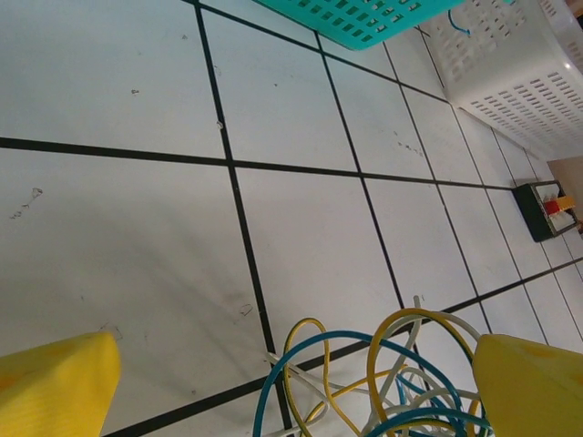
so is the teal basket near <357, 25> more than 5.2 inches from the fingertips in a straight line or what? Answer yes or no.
yes
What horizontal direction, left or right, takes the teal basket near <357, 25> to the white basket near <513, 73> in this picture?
right
